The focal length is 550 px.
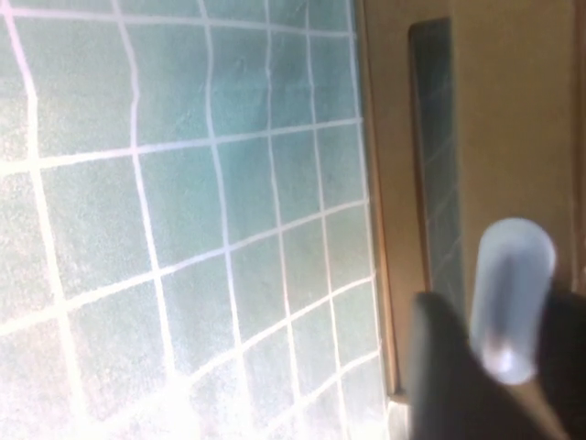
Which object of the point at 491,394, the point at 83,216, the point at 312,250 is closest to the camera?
the point at 491,394

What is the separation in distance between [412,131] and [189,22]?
148 millimetres

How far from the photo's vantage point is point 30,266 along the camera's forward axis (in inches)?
7.36

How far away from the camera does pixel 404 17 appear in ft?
1.029

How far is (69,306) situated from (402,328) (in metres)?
0.228

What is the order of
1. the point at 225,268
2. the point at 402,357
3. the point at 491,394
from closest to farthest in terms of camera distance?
the point at 491,394
the point at 225,268
the point at 402,357

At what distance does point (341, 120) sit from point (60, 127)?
180mm

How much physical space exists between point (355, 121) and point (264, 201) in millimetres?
99

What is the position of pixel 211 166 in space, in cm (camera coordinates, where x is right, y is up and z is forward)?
(-3.3, 2.7, 25.0)

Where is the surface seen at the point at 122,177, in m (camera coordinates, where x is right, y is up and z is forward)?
(-0.063, 0.019, 0.214)

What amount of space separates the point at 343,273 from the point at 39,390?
0.190 m

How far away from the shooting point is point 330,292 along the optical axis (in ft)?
1.065

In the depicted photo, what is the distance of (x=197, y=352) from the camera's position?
0.804 ft

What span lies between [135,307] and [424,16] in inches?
8.62

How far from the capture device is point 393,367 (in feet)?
1.224

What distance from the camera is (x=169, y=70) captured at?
9.09 inches

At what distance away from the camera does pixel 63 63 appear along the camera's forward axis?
195 millimetres

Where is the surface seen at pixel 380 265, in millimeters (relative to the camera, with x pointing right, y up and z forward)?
(62, -25, 359)

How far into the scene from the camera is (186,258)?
23.9 cm

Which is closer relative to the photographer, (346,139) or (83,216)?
(83,216)

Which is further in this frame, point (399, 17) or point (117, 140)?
point (399, 17)

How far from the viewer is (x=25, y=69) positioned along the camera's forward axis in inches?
7.26
